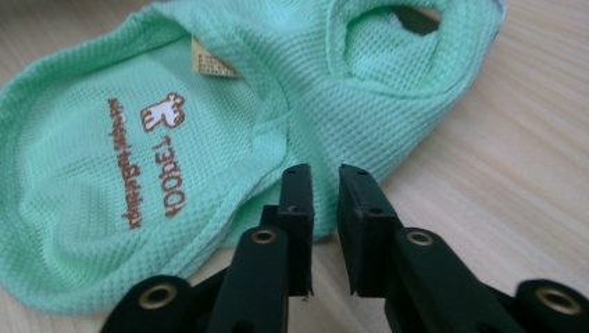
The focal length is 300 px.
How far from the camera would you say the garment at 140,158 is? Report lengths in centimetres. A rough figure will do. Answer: 13cm.
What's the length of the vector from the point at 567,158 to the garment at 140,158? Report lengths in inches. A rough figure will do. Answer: 7in.
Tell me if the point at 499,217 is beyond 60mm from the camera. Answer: Yes.
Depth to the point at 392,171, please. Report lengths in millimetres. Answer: 126mm.
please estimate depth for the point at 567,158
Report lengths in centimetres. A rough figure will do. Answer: 13cm.
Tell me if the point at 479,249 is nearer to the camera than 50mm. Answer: No.
